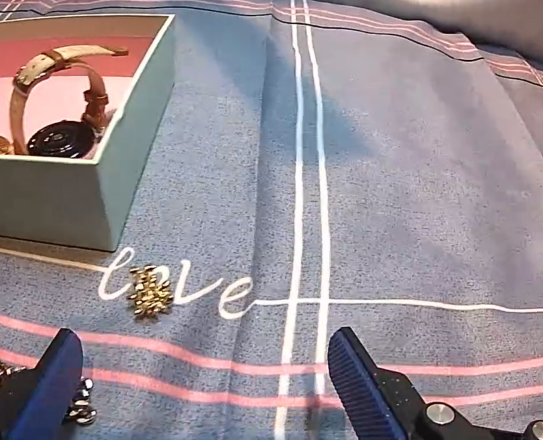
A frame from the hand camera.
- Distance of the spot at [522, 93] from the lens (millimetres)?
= 347
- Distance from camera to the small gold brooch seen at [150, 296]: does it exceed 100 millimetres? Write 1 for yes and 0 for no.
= 1
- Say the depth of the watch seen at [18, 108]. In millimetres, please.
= 154
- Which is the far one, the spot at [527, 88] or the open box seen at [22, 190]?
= spot at [527, 88]
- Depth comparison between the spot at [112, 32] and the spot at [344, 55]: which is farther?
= spot at [344, 55]
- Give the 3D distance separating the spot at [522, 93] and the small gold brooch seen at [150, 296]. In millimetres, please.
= 407
